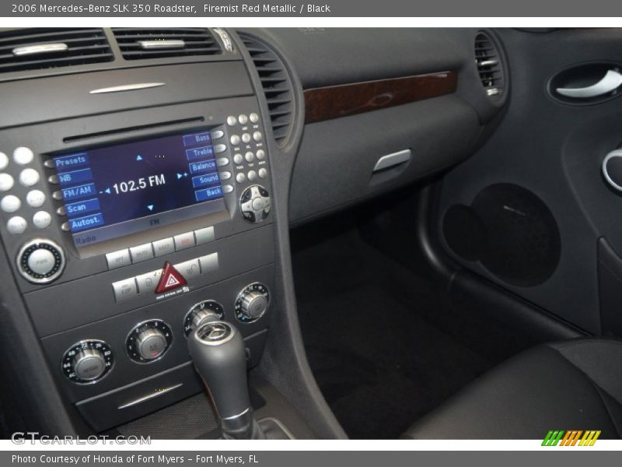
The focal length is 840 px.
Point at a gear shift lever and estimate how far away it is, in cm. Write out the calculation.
Pixel: (224, 377)
Endpoints: (208, 322), (244, 437)
Span in pixels = sqrt((244 - 208)^2 + (437 - 322)^2) = 121 px
True span: about 11.8 cm
Distance from the camera = focal length * true span / span in pixels = 840 * 11.8 / 121 = 81.9 cm
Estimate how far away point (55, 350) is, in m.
0.809
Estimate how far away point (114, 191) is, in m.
0.806
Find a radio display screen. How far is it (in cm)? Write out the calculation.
Pixel: (138, 185)
Endpoints: (63, 201), (217, 168)
Span in pixels = sqrt((217 - 63)^2 + (201 - 168)^2) = 157 px
True span: about 15.3 cm
Distance from the camera = focal length * true span / span in pixels = 840 * 15.3 / 157 = 81.9 cm
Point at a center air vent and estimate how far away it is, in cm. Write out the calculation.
Pixel: (273, 86)
Endpoints: (256, 38), (284, 143)
Span in pixels = sqrt((284 - 256)^2 + (143 - 38)^2) = 109 px
True span: about 12.1 cm
Distance from the camera = focal length * true span / span in pixels = 840 * 12.1 / 109 = 93.2 cm
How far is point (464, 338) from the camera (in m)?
1.374
